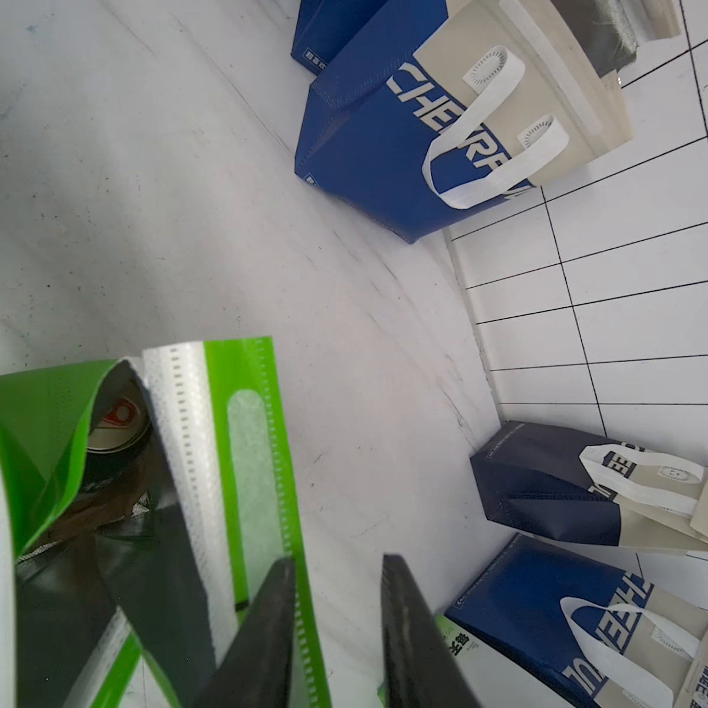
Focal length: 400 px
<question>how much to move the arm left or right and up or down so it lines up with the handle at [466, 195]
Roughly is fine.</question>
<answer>Right: 13 cm / up: 4 cm.</answer>
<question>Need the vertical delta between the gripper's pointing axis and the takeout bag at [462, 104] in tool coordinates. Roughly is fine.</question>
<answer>Up: 11 cm.</answer>
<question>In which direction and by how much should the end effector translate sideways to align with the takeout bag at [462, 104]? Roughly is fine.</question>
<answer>Right: 10 cm.</answer>
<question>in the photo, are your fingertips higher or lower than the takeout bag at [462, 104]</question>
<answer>Lower.</answer>
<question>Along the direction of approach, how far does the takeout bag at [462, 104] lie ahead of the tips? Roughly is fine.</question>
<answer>33 cm.</answer>
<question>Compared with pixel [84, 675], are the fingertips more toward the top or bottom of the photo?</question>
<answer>Top.</answer>
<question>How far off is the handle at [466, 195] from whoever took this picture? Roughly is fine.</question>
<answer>41 cm.</answer>
